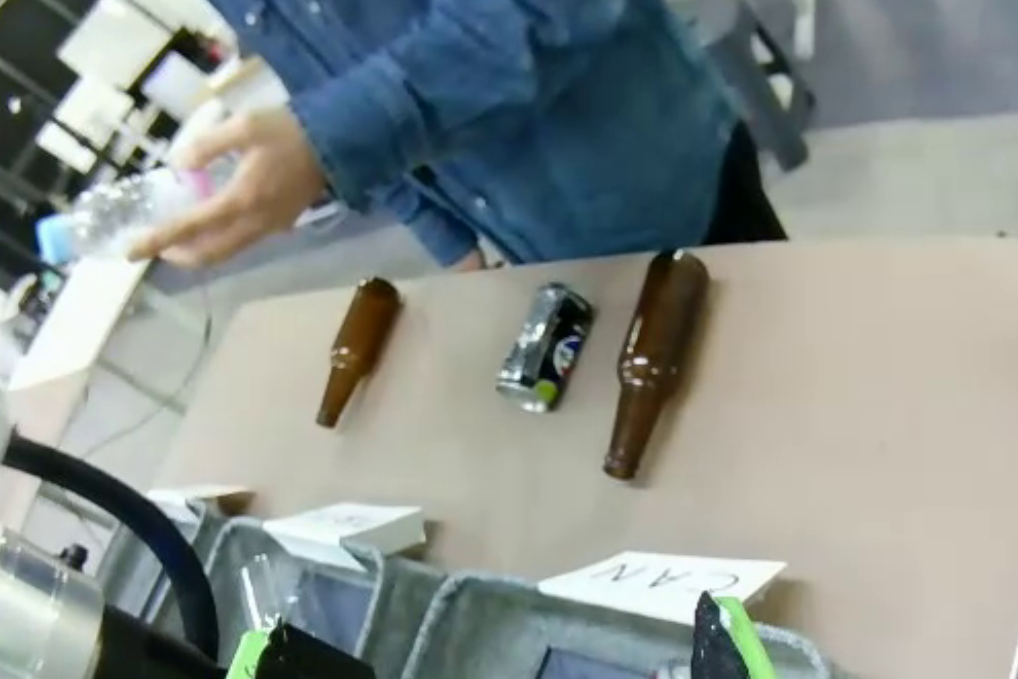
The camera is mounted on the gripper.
[request] What is the true length of the silver can at pixel [541, 346], not its size in pixels, in millimetres? Tell me briefly.
[reply] It's about 113mm long.
[request] How much jaw opening does the silver can at pixel [541, 346] require, in millimetres? Tell me briefly.
[reply] Just about 54mm.
[request] Determine whether the silver can at pixel [541, 346] or the table at pixel [873, 420] is closer to the camera. Tell me briefly.
[reply] The table, it seems.
